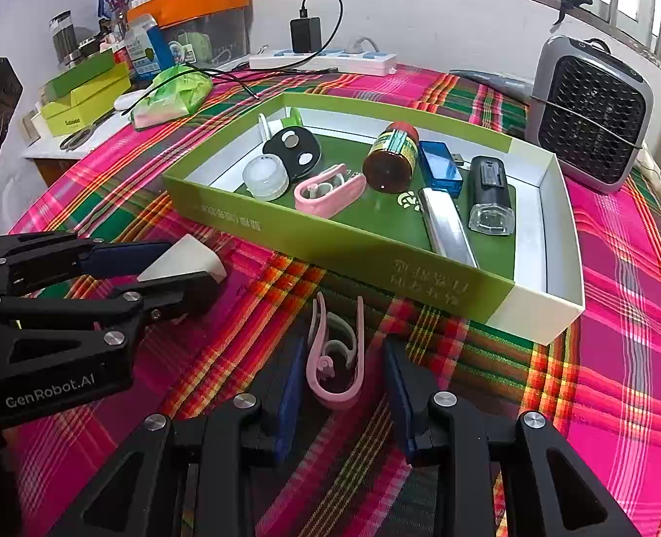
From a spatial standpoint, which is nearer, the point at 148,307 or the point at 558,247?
the point at 148,307

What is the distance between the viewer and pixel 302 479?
93 mm

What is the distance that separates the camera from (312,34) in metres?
0.39

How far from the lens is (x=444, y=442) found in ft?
0.21

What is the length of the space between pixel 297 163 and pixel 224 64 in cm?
56.3

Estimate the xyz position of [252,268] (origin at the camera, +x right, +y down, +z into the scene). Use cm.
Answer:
(-4.2, 0.0, 15.8)

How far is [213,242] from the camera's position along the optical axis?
0.17m

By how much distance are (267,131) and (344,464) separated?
0.21m

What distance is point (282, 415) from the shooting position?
2.90 inches

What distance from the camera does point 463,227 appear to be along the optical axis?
0.17m

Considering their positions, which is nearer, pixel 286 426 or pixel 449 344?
pixel 286 426

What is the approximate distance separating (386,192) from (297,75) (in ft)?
1.11

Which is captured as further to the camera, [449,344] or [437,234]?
[437,234]

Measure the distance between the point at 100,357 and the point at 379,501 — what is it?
10.6 centimetres

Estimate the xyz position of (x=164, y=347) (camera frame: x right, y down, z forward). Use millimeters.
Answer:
(-83, 39, 130)

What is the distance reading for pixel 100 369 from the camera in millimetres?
67

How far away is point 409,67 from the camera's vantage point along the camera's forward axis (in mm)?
417

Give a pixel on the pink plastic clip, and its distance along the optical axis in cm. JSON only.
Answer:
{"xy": [336, 358], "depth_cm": 12.3}
